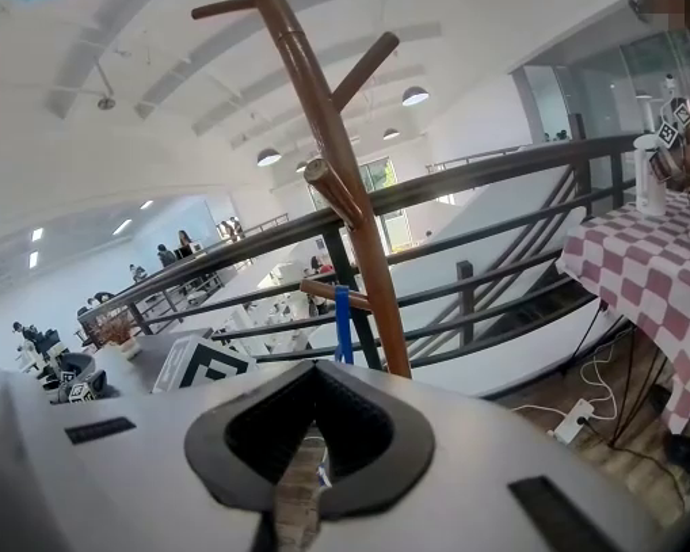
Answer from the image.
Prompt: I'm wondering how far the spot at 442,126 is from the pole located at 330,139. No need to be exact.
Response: ~236in

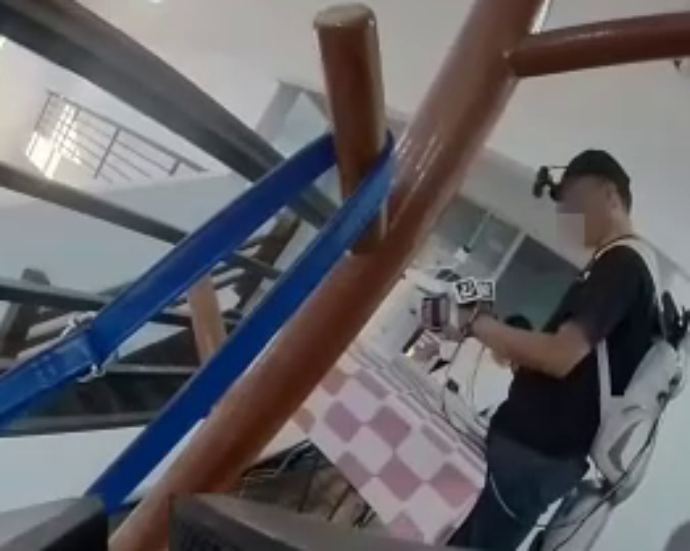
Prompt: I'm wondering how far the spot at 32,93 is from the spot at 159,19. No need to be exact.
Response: ~89in

